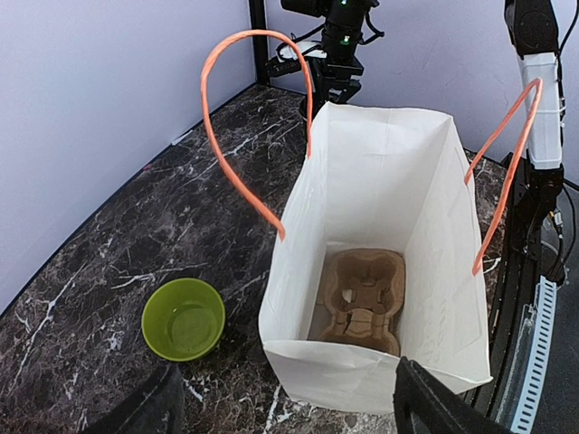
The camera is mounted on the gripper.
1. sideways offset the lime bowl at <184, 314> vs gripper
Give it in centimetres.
13.9cm left
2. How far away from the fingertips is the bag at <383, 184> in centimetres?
25.6cm
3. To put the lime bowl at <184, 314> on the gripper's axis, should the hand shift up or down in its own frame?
down
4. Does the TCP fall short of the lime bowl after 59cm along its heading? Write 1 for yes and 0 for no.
0
